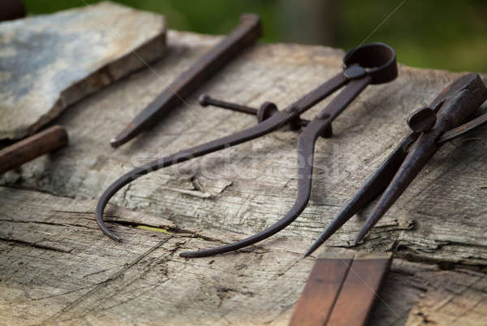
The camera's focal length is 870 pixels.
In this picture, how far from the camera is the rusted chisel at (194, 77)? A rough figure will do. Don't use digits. sixty-one centimetres
